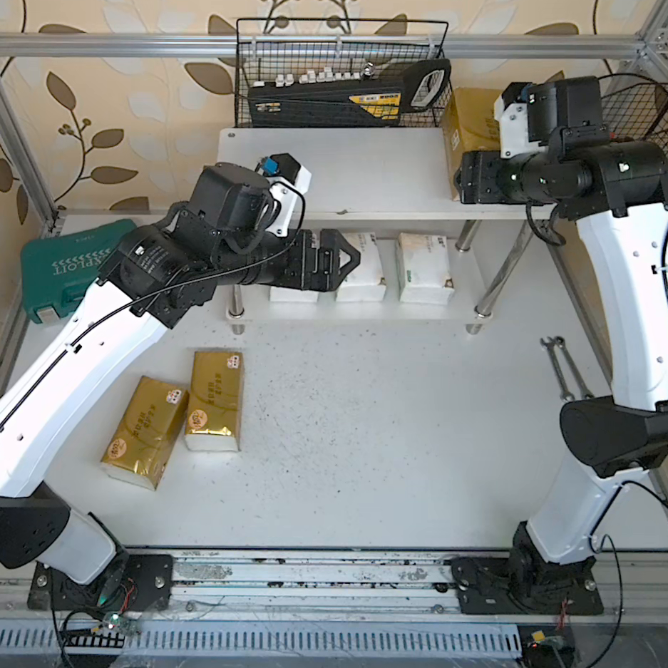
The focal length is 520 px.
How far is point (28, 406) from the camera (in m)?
0.415
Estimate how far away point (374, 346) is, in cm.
101.5
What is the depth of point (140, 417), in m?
0.845
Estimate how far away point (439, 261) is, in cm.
99.2
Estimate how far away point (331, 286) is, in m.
0.558
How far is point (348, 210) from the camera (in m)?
0.755
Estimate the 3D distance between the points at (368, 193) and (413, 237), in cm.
28.2
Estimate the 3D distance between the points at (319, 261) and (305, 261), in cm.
2.1
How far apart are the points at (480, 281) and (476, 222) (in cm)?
12.0
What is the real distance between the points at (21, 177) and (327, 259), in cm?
87.0
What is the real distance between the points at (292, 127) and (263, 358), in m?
0.427
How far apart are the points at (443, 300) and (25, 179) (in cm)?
91.9
